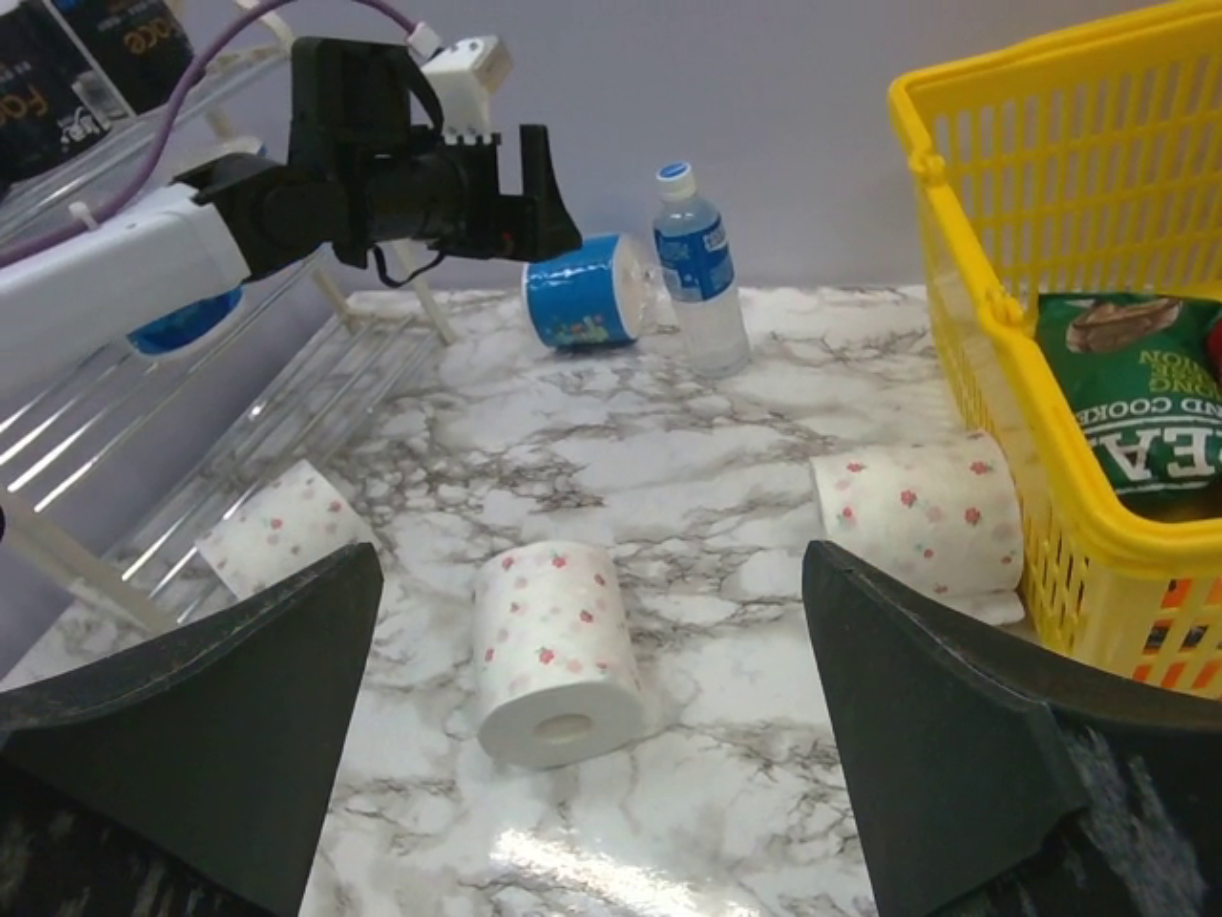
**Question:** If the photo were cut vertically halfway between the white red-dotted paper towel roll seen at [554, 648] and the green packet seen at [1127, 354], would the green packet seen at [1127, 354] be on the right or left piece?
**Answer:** Right

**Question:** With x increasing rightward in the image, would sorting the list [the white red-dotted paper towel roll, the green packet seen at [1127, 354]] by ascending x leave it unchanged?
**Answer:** Yes

